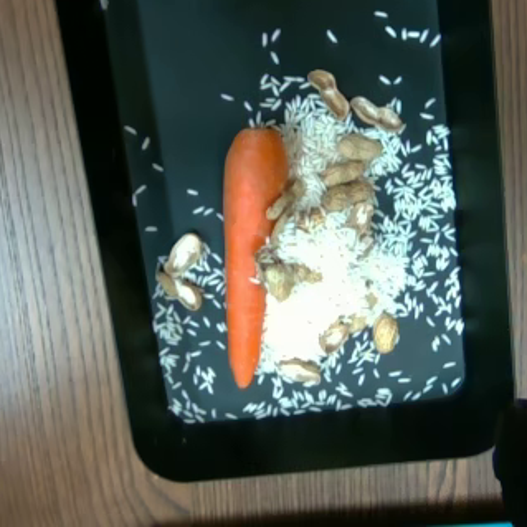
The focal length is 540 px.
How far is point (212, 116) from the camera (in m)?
0.278
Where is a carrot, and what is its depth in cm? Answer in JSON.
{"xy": [258, 162], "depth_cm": 25.5}
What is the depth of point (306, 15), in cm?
26.7
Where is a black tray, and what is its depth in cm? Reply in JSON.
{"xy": [436, 428], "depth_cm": 29.5}
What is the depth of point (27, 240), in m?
0.296
